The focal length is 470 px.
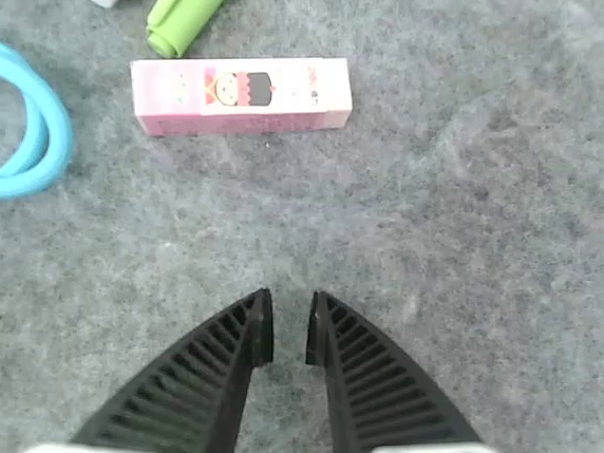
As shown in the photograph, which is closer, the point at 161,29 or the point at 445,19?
the point at 161,29

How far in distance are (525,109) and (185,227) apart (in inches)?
5.11

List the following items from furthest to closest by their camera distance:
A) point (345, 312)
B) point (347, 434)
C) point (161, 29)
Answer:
point (161, 29) > point (345, 312) > point (347, 434)

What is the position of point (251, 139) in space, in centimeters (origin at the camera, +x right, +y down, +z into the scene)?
(-1.7, -2.9, 16.2)

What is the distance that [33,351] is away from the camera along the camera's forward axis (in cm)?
14.4

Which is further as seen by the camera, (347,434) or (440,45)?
(440,45)

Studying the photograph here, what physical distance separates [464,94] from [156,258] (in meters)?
0.12

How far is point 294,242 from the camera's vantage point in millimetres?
159

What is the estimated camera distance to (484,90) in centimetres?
17.5

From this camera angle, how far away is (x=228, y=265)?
0.15m

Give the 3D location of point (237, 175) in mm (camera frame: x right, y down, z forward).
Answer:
(-22, -17, 159)

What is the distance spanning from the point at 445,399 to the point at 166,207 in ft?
0.34

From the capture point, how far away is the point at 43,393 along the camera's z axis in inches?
5.61

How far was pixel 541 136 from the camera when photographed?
175 mm

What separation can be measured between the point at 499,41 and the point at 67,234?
0.544ft

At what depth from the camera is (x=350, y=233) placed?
16.2 cm

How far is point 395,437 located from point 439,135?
117 millimetres

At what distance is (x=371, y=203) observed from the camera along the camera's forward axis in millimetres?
164

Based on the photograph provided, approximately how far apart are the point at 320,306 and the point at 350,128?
0.07 metres

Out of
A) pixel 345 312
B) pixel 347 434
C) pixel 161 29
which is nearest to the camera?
pixel 347 434

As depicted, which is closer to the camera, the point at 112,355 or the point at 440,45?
the point at 112,355

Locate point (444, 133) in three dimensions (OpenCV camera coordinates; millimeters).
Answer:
(51, -33, 171)

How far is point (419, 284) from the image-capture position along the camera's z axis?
162 millimetres
